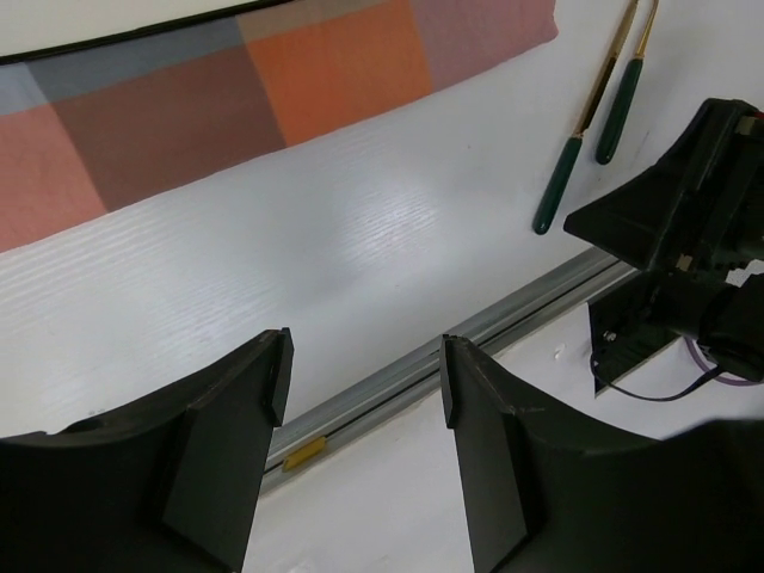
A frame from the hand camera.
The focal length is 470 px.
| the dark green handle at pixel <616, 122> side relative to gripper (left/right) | right |
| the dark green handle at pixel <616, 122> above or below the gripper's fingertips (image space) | above |
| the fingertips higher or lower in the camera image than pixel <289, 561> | higher |
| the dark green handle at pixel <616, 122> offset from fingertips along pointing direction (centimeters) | 27.3 |
